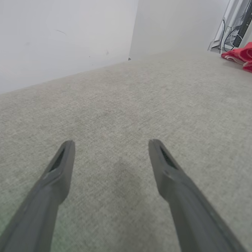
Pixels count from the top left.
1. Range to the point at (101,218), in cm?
10.0
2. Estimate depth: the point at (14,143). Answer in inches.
5.3
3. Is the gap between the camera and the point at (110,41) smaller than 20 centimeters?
No.
